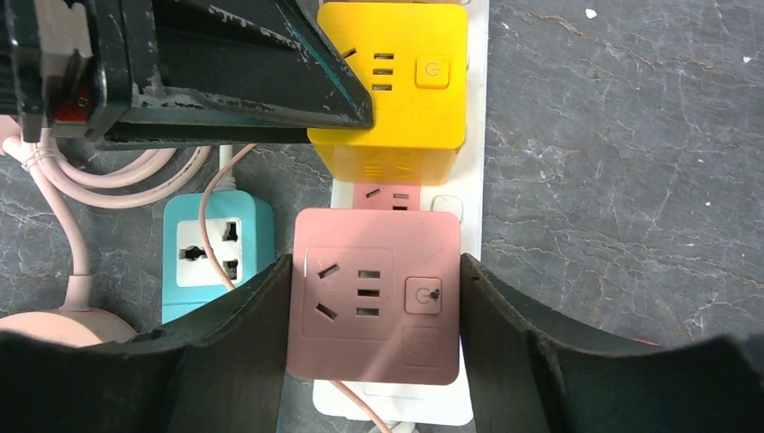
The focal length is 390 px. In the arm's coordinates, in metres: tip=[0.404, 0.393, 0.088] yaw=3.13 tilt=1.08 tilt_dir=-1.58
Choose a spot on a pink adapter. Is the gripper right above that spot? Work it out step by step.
Pink adapter: pixel (375, 270)
Where the gripper would land: (375, 261)
Error right in the picture ≈ 0.000 m
Error up in the picture ≈ -0.005 m
Picture right, in the arm's axes = (cos(yaw), sin(yaw)) = (cos(3.13), sin(3.13)) = (-1.000, 0.012)
Picture up, in the arm's axes = (-sin(yaw), cos(yaw)) = (-0.012, -1.000)
Move = error right × picture right + error up × picture up = 0.000 × (-1.000, 0.012) + (-0.005) × (-0.012, -1.000) = (0.000, 0.005) m
New position = tip + move = (0.404, 0.393) + (0.000, 0.005) = (0.404, 0.398) m
Length of the move = √(0.000² + 0.005²) = 0.005 m
Lined up (within 0.02 m)? 0.005 < 0.02, so yes
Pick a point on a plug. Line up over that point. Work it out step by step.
Plug: pixel (240, 216)
Where the gripper would land: (375, 261)
Error right in the picture ≈ -0.070 m
Error up in the picture ≈ 0.026 m
Picture right, in the arm's axes = (cos(yaw), sin(yaw)) = (cos(3.13), sin(3.13)) = (-1.000, 0.012)
Picture up, in the arm's axes = (-sin(yaw), cos(yaw)) = (-0.012, -1.000)
Move = error right × picture right + error up × picture up = -0.070 × (-1.000, 0.012) + 0.026 × (-0.012, -1.000) = (0.070, -0.027) m
New position = tip + move = (0.404, 0.393) + (0.070, -0.027) = (0.474, 0.366) m
Length of the move = √(0.070² + (-0.027)²) = 0.075 m
Lined up to begin with (within 0.02 m)? 0.075 ≥ 0.02, so no
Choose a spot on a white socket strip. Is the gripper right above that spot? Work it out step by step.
White socket strip: pixel (414, 403)
Where the gripper would land: (375, 261)
Error right in the picture ≈ 0.019 m
Error up in the picture ≈ -0.067 m
Picture right, in the arm's axes = (cos(yaw), sin(yaw)) = (cos(3.13), sin(3.13)) = (-1.000, 0.012)
Picture up, in the arm's axes = (-sin(yaw), cos(yaw)) = (-0.012, -1.000)
Move = error right × picture right + error up × picture up = 0.019 × (-1.000, 0.012) + (-0.067) × (-0.012, -1.000) = (-0.018, 0.067) m
New position = tip + move = (0.404, 0.393) + (-0.018, 0.067) = (0.386, 0.460) m
Length of the move = √((-0.018)² + 0.067²) = 0.069 m
Lined up (within 0.02 m)? 0.069 ≥ 0.02, so no
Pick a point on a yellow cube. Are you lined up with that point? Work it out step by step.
Yellow cube: pixel (399, 41)
Where the gripper would land: (375, 261)
Error right in the picture ≈ 0.009 m
Error up in the picture ≈ 0.081 m
Picture right, in the arm's axes = (cos(yaw), sin(yaw)) = (cos(3.13), sin(3.13)) = (-1.000, 0.012)
Picture up, in the arm's axes = (-sin(yaw), cos(yaw)) = (-0.012, -1.000)
Move = error right × picture right + error up × picture up = 0.009 × (-1.000, 0.012) + 0.081 × (-0.012, -1.000) = (-0.010, -0.081) m
New position = tip + move = (0.404, 0.393) + (-0.010, -0.081) = (0.394, 0.312) m
Length of the move = √((-0.010)² + (-0.081)²) = 0.082 m
Lined up (within 0.02 m)? 0.082 ≥ 0.02, so no
